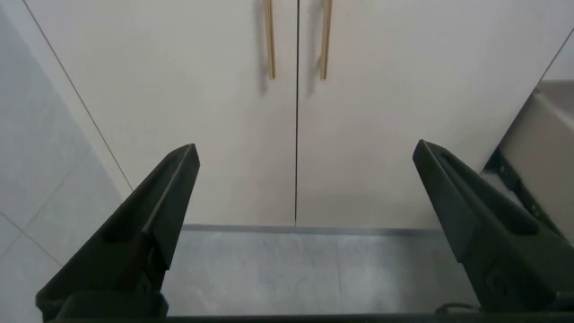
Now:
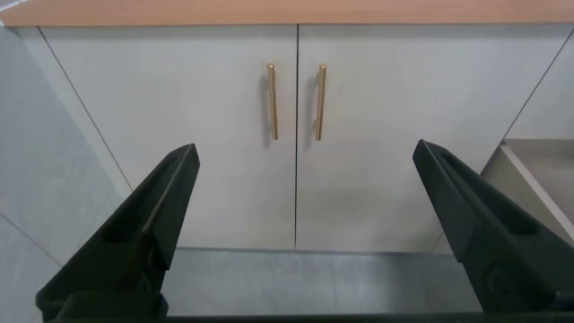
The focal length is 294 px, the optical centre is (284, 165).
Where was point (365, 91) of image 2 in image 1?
[379, 18]
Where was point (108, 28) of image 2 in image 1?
out of view
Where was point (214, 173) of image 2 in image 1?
[203, 130]
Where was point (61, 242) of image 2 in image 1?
[18, 201]
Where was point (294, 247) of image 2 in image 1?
[294, 224]
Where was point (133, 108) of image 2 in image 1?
[105, 42]
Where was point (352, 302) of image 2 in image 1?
[358, 286]
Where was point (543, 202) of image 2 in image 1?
out of view
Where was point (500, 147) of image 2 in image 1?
[534, 95]
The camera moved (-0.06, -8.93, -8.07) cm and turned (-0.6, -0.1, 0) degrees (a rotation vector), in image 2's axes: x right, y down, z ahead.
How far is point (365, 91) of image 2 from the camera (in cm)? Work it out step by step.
Same point in image 1: (379, 18)
Lens distortion: small
Corrected for the turn = (379, 18) rotated by (0.6, 0.1, 0) degrees = (380, 14)
Parallax in y = 14 - 91 = -77 px
Pixels from centre = 14 - 165 = -151 px
Depth = (focal length * move down - pixels from centre * move ahead) / parallax = (294 * (-8.93) - (-151) * (-8.07)) / (-77) = (-2625.42 - 1218.57) / (-77) = -3843.99 / (-77) = 49.9 cm
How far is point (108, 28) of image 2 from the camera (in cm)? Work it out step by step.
Same point in image 1: out of view, so can't triangulate
Depth by eye ≈ 42.3 cm
